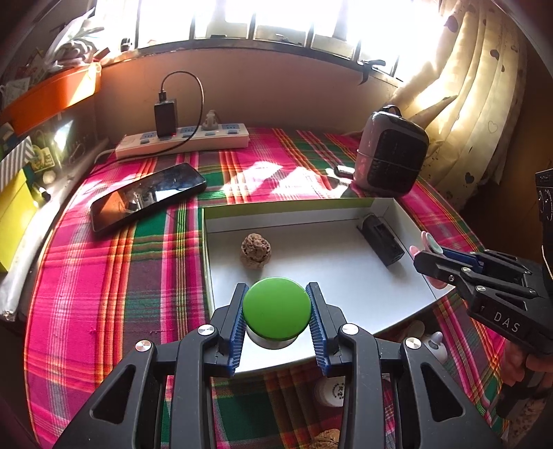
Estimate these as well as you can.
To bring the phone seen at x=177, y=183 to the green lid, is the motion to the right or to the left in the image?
right
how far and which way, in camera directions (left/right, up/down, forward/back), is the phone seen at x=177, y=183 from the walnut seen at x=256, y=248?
left by 11.2 cm, up by 7.9 cm, forward by 7.5 cm
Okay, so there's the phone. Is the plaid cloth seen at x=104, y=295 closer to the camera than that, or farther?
closer
